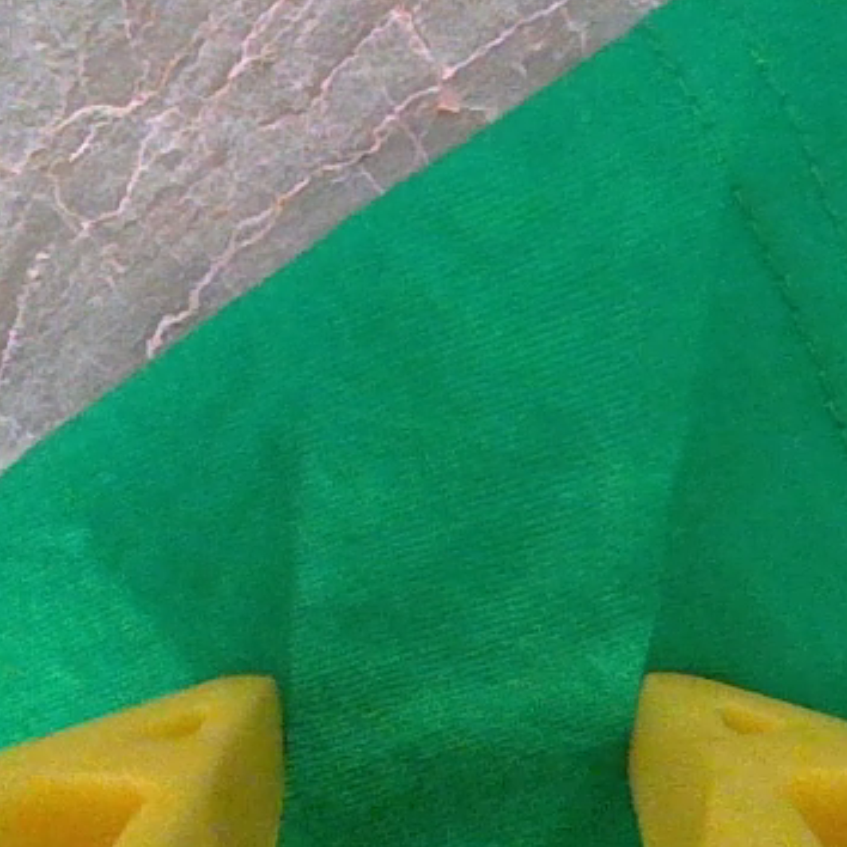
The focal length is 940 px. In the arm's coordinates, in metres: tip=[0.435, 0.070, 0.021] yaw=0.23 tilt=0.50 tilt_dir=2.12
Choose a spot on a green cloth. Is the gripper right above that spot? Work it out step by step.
Green cloth: pixel (711, 374)
Going straight down, the gripper lands at: (460, 717)
Gap right in the picture ~ 0.023 m
Gap up in the picture ~ 0.035 m
Picture right, in the arm's axes = (cos(yaw), sin(yaw)) = (cos(0.23), sin(0.23)) = (0.974, 0.228)
Picture up, in the arm's axes = (-sin(yaw), cos(yaw)) = (-0.228, 0.974)
Move = gap right * picture right + gap up * picture up = 0.023 * (0.974, 0.228) + 0.035 * (-0.228, 0.974) = (0.014, 0.039) m
New position = tip + move = (0.435, 0.070) + (0.014, 0.039) = (0.449, 0.109) m
Distance to move = sqrt(0.014**2 + 0.039**2) = 0.041 m
Lined up (within 0.02 m)? 0.041 >= 0.02, so no
